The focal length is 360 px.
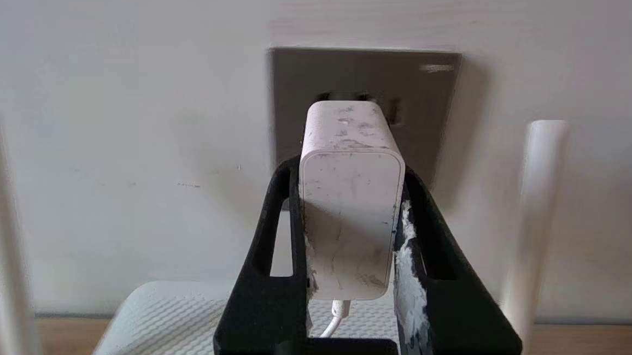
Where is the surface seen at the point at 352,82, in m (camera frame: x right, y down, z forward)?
(0.017, -0.043, 0.163)

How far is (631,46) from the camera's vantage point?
16.1 cm

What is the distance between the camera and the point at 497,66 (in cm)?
16.5

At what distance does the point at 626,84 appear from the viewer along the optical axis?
170 mm

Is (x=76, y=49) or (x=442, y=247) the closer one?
(x=442, y=247)

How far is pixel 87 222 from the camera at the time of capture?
213 millimetres

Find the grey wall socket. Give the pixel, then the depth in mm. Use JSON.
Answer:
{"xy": [429, 105], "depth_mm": 169}

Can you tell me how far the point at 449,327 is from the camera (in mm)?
66

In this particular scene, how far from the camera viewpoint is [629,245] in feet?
0.713

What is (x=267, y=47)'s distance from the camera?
163 mm

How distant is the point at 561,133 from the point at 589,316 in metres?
0.157

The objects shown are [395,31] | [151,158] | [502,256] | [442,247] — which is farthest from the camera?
[502,256]

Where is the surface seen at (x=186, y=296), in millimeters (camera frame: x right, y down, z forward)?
(-85, 78, 230)

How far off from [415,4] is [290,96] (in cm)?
6.7

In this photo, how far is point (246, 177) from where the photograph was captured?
19.6cm

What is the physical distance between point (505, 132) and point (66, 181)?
24.0 cm

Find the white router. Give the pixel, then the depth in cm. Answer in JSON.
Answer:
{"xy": [171, 324], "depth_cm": 21.8}

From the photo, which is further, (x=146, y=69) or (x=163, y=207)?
(x=163, y=207)

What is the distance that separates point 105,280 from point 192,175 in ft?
0.364

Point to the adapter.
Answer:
(350, 202)
